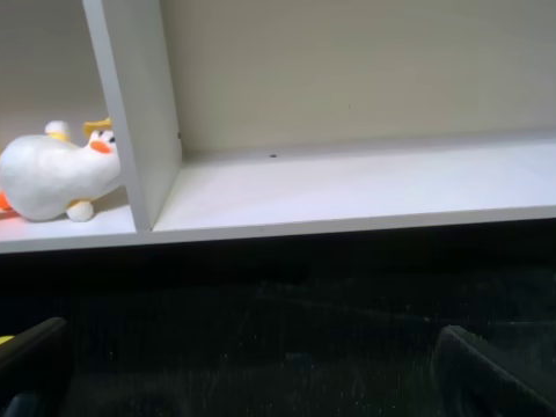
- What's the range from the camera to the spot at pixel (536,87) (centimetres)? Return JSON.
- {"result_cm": 49}
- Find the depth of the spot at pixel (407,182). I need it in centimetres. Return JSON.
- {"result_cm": 38}
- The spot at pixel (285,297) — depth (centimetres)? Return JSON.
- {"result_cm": 35}
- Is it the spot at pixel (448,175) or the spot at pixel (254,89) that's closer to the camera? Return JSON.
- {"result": "spot at pixel (448,175)"}
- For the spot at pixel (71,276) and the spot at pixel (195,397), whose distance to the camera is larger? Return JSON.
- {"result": "spot at pixel (71,276)"}
